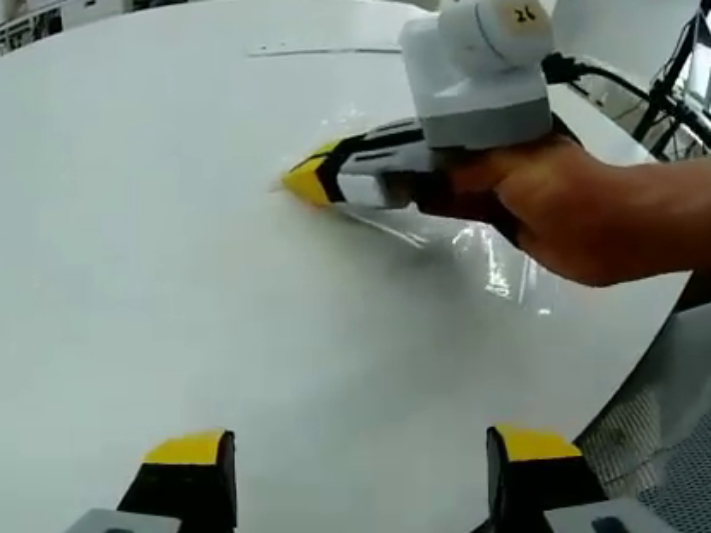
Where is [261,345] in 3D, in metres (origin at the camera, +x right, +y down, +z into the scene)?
(-0.051, 0.042, 0.188)

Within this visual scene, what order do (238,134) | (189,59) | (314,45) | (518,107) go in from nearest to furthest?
(518,107), (238,134), (189,59), (314,45)

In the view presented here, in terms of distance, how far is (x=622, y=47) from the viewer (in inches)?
115.85

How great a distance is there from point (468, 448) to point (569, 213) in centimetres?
13.0

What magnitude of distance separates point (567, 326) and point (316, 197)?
0.675 feet

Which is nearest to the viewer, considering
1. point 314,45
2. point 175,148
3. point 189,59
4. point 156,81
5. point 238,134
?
point 175,148

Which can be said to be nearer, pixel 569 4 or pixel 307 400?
pixel 307 400

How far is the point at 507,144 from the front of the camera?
0.525 ft

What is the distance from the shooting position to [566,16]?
336.0 centimetres

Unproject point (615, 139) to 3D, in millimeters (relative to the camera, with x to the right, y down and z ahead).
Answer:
(531, -259, 567)

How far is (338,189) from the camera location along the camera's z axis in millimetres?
225

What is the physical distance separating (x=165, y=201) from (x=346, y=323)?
16.4cm

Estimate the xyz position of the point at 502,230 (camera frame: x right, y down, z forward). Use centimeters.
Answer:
(9.0, -2.2, 20.9)

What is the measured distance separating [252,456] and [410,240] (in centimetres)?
17.7

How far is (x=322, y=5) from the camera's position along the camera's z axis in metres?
0.796

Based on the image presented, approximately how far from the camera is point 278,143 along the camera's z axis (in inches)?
12.30

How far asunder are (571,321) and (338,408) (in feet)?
0.606

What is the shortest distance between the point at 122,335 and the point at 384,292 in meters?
0.161

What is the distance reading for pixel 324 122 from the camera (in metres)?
0.349

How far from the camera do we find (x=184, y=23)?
1.909 ft

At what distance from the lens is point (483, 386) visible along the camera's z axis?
0.194m

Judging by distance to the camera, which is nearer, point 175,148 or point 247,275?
point 247,275

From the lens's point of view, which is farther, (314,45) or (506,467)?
(314,45)
